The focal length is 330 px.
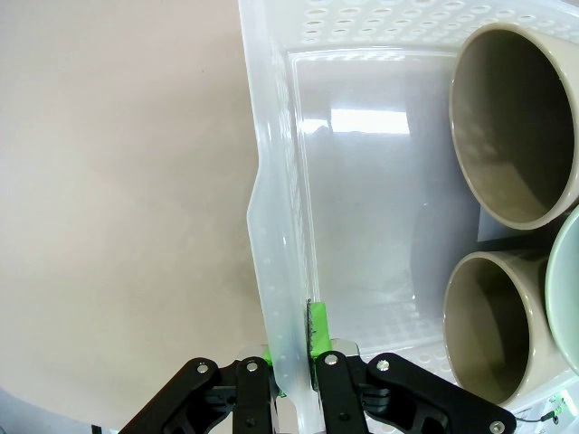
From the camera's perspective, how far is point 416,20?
13.1 centimetres

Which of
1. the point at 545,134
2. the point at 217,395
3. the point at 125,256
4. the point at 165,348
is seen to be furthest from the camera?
the point at 165,348

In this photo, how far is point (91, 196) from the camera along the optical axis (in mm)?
191

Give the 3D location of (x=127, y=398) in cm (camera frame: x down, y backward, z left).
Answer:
(17.0, -25.4, 15.5)

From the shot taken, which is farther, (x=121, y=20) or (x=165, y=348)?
(x=165, y=348)

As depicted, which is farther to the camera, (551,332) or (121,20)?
(121,20)

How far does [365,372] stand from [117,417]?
0.311m

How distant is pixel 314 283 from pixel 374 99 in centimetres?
11.7

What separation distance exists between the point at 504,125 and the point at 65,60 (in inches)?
10.75

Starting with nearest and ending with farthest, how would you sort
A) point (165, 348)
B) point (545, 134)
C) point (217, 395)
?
point (217, 395)
point (545, 134)
point (165, 348)

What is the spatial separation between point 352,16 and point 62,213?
0.221 meters

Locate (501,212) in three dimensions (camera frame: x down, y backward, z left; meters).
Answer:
(-0.004, -0.140, -0.107)

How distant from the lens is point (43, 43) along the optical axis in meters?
0.156

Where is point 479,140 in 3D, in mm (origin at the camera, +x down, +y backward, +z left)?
(-44, -156, -106)

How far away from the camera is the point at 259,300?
0.686 feet

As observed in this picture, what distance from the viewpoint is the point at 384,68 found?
16.7 centimetres

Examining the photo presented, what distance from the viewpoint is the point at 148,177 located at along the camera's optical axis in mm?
185

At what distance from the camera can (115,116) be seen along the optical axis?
0.569 ft

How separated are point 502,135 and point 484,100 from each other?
0.022 meters

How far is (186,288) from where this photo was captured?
8.22 inches

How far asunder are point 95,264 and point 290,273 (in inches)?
6.74

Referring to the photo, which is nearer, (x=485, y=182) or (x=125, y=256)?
(x=485, y=182)

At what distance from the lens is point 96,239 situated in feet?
0.658
